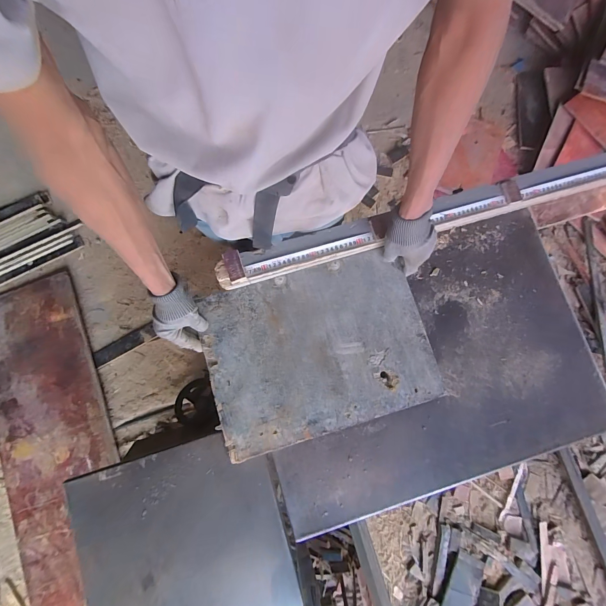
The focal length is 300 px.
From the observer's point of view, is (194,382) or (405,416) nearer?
(405,416)

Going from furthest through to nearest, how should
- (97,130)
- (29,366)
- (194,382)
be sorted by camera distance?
1. (29,366)
2. (194,382)
3. (97,130)

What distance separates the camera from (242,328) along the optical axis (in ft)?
2.057

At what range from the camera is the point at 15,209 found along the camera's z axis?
1481 millimetres

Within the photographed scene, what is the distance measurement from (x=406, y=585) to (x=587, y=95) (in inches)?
80.04

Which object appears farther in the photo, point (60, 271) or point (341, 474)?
point (60, 271)

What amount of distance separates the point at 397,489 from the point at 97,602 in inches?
23.46

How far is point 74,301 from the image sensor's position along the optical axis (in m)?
1.382

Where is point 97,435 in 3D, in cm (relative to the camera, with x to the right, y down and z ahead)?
(-84.5, 54.4, 124.5)

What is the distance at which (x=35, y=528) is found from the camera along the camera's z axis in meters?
1.159

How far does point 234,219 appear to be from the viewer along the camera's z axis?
1.502 feet

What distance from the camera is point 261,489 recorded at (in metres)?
0.588

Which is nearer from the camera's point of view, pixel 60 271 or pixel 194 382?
pixel 194 382

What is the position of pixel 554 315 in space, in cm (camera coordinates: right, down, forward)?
(55.0, 2.7, 66.2)

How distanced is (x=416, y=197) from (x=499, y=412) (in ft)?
1.576

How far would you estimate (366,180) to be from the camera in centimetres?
48.1

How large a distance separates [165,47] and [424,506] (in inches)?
32.95

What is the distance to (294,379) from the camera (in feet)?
2.003

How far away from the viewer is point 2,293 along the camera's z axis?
1390mm

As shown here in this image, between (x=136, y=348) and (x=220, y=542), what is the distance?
39.81 inches

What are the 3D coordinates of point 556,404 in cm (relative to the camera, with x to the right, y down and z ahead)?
(53.8, 21.5, 64.3)

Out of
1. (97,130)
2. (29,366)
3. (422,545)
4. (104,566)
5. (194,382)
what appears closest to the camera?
(97,130)

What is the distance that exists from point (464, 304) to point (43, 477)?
1.643 m
